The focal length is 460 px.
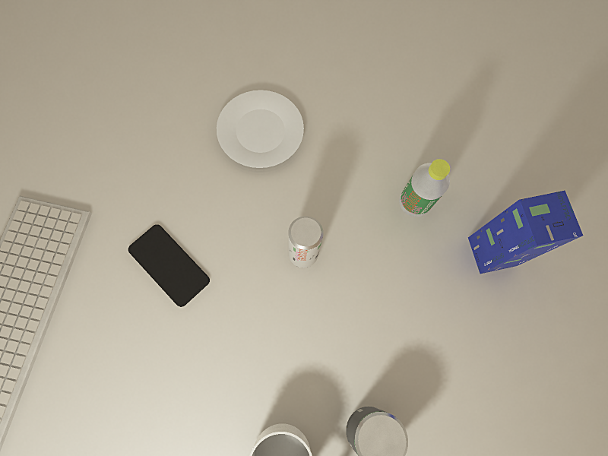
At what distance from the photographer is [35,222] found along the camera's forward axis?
31.75 inches

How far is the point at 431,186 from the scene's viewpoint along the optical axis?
0.74 m

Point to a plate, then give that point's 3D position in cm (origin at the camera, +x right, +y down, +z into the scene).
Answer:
(260, 128), at (-8.4, -19.0, 88.8)

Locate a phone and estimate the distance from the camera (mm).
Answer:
[169,265], 800 mm

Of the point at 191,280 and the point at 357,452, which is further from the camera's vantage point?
the point at 191,280

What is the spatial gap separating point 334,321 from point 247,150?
0.35 m

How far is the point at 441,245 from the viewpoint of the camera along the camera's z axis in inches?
32.90

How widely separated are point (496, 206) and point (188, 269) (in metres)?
0.57

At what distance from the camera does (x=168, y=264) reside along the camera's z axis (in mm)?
801

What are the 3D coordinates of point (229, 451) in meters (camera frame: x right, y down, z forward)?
(-0.116, 0.349, 0.726)

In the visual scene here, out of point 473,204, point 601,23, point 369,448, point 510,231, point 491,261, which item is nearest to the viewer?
point 369,448

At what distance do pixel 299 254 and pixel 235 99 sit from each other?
0.36 metres

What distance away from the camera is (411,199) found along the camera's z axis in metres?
0.79

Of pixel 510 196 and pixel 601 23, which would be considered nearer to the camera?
pixel 510 196

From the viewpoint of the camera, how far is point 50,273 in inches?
30.86

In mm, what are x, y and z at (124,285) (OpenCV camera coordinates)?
(-308, 98, 796)

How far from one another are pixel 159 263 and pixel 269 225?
0.20 m

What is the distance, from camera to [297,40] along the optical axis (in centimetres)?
95.5

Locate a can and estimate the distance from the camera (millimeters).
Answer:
[304,241], 690 millimeters

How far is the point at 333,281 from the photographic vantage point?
0.81 m
